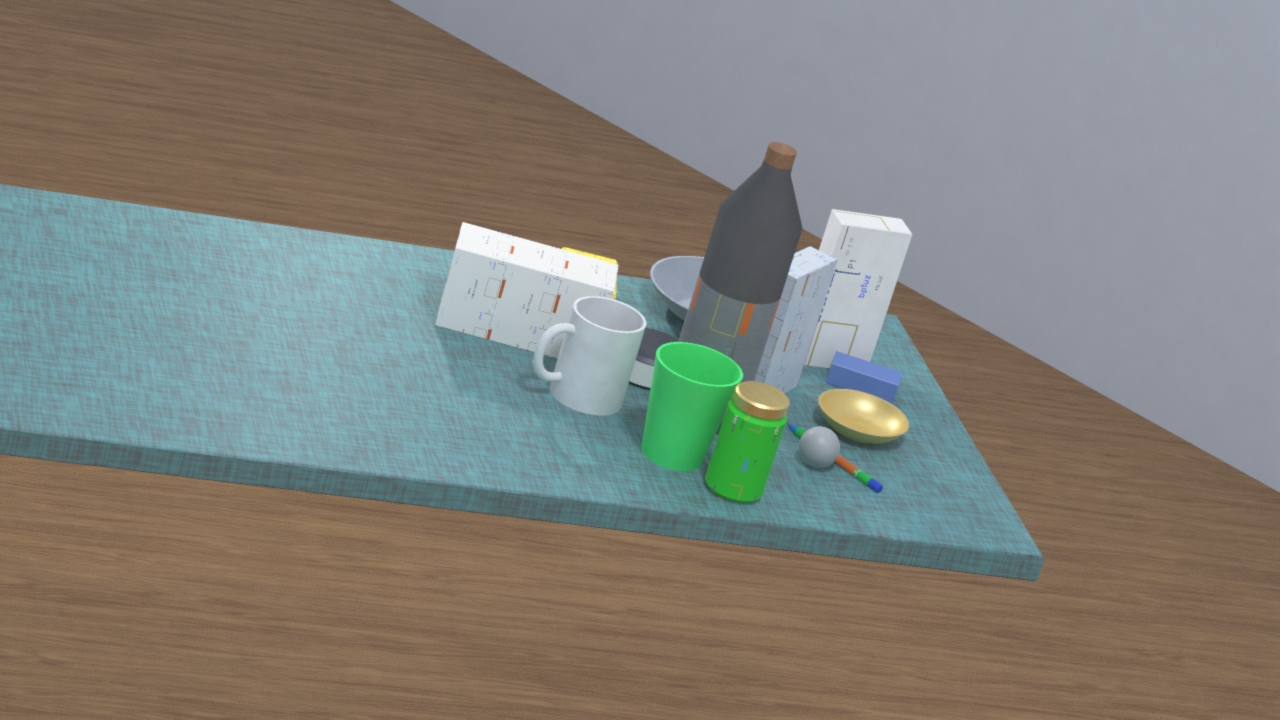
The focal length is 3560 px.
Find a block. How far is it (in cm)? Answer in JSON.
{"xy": [863, 376], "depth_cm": 387.6}
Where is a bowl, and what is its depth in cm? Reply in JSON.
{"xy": [862, 416], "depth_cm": 382.4}
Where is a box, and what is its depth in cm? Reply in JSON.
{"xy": [517, 288], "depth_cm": 372.9}
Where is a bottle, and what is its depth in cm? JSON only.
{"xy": [747, 264], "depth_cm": 361.4}
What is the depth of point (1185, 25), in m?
5.915
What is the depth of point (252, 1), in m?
6.723
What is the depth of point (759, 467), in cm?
355.6
